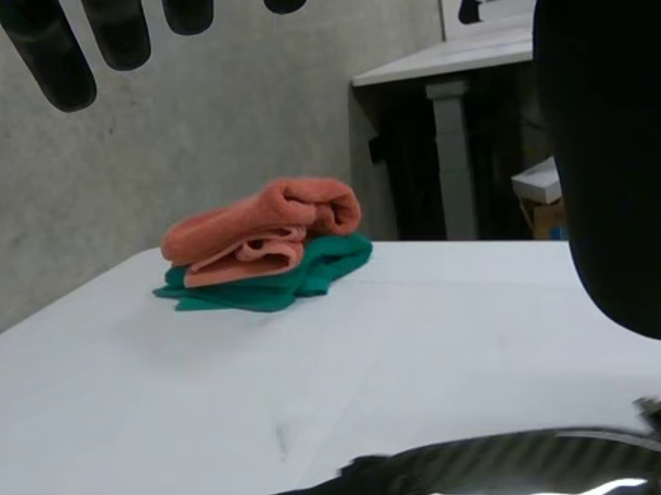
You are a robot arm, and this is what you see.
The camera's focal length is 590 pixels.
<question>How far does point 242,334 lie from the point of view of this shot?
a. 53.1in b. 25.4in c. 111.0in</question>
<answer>b.</answer>
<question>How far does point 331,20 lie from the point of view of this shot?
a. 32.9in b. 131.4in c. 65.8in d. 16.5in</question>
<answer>c.</answer>
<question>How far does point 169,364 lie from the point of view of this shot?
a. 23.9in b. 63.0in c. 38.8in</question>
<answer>a.</answer>
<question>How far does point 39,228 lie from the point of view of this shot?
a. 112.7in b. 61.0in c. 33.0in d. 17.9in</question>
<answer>c.</answer>
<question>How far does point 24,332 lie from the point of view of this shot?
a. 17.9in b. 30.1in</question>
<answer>b.</answer>
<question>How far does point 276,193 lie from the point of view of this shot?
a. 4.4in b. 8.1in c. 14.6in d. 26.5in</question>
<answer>d.</answer>
